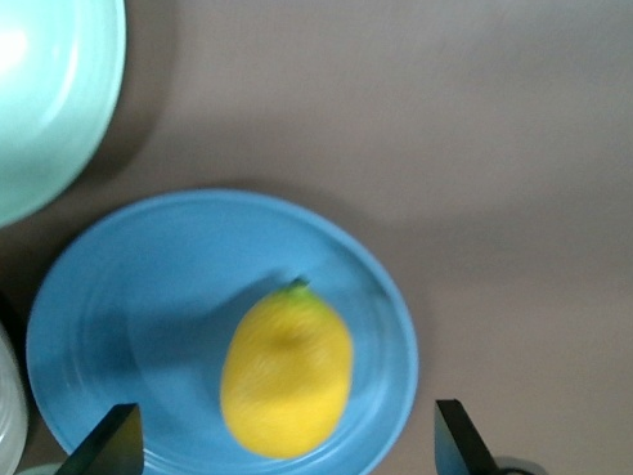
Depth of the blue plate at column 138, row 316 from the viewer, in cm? Approx. 26.7 centimetres.
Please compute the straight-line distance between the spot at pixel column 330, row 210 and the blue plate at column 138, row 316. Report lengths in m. Approx. 0.117 metres.
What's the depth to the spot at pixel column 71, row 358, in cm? Approx. 26.3 centimetres.
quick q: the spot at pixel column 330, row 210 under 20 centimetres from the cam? No.
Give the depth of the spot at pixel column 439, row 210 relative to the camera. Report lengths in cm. Approx. 25.3 centimetres.
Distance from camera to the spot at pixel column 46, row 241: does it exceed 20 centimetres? Yes.
